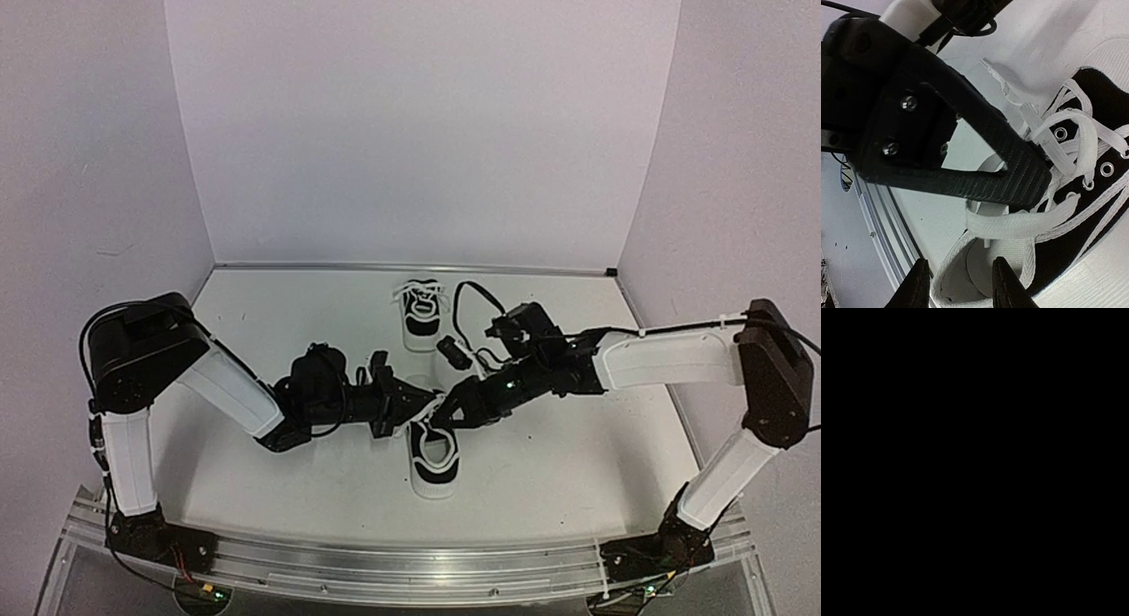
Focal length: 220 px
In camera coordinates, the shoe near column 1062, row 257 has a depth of one hundred sixteen millimetres.
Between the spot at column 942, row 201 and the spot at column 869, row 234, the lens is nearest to the spot at column 942, row 201.
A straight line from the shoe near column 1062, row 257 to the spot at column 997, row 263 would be fifty-five millimetres long.
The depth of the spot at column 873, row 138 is eighty-seven millimetres.
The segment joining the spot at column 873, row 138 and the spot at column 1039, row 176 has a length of sixty-eight millimetres.
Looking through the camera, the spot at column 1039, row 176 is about seventy-five millimetres away.
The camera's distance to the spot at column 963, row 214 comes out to two hundred thirty-seven millimetres.
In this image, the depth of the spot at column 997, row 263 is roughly eighty-six millimetres.
